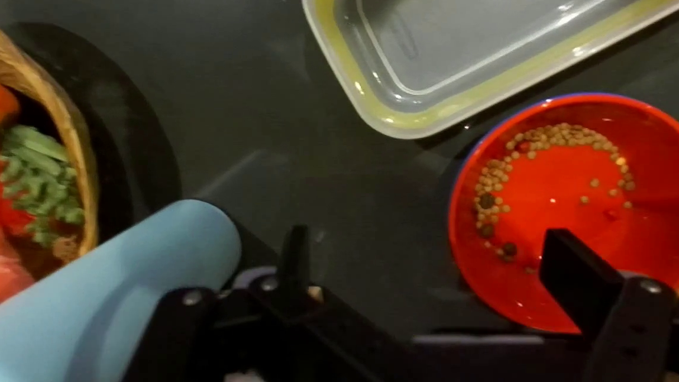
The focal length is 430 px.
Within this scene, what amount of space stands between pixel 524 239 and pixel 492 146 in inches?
3.11

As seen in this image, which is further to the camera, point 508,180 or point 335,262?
point 335,262

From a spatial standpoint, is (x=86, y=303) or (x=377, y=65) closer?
(x=86, y=303)

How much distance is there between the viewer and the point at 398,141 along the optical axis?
0.297m

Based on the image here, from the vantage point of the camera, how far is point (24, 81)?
0.289 meters

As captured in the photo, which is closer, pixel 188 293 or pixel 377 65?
pixel 188 293

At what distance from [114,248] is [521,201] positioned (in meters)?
0.254

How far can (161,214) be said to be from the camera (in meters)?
0.299

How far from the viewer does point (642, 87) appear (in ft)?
0.868

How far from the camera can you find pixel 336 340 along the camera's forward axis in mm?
86

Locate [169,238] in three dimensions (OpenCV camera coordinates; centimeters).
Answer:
(-10.6, 3.0, 27.2)

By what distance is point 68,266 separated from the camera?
0.227m

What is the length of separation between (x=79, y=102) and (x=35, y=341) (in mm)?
206

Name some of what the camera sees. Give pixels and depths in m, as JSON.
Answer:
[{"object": "red bowl", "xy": [582, 187], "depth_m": 0.281}, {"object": "light-blue bottle", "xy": [164, 256], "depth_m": 0.256}]

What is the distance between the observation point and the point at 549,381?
83 millimetres

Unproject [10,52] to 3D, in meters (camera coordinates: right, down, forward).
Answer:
(-0.185, -0.078, 0.249)

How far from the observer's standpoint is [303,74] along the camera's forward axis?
0.963ft

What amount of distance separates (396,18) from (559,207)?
0.163 metres
